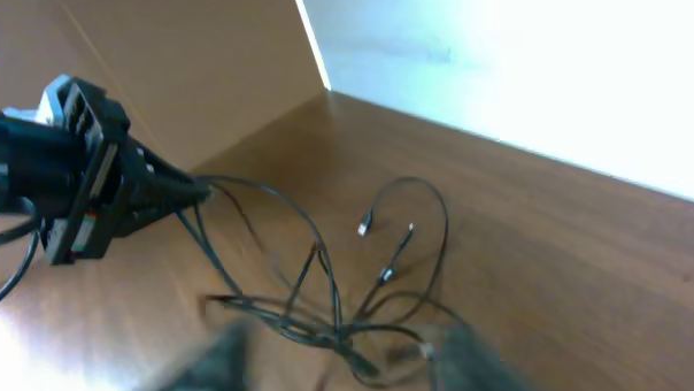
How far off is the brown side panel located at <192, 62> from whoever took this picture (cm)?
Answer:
73.2
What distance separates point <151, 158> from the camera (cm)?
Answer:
27.7
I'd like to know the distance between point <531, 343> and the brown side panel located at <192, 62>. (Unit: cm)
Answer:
73.1
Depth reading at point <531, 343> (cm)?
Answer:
35.1
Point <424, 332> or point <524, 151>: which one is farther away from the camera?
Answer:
point <524, 151>
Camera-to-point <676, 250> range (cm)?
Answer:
38.1
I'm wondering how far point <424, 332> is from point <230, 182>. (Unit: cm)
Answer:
49.2
